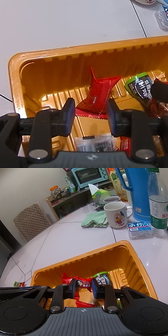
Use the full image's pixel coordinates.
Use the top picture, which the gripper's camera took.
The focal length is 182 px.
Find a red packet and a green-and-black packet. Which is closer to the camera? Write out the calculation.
Red packet: pixel (99, 94), depth: about 21.9 cm
Green-and-black packet: pixel (139, 86), depth: about 26.5 cm
Comparison: 21.9 < 26.5
Closer to the camera: red packet
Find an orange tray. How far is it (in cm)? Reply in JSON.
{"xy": [97, 47], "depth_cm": 22.1}
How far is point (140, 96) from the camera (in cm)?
26.1
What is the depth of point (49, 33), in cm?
30.0
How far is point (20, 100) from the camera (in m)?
0.163
